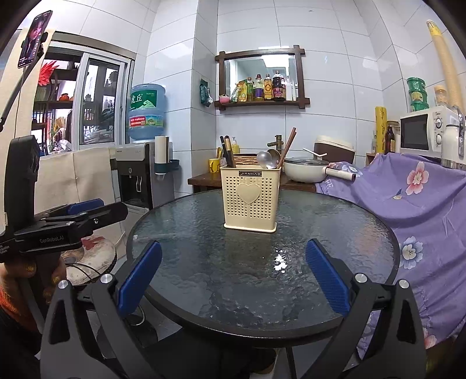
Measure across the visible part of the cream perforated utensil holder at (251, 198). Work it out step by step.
Physical size ≈ 13.5 cm
Opposite edges: (222, 195), (277, 200)
Size in pixels = √((277 − 222)² + (200 − 195)²) = 55 px
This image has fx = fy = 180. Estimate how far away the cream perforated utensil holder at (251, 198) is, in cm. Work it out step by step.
Depth = focal length × physical size ÷ size in pixels = 180 × 13.5 ÷ 55 = 44.2 cm
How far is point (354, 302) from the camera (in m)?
0.053
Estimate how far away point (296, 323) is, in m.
0.173
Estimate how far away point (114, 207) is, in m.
0.145
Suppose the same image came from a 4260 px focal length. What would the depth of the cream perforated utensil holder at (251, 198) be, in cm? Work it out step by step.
Depth = focal length × physical size ÷ size in pixels = 4260 × 13.5 ÷ 55 = 1045.6 cm
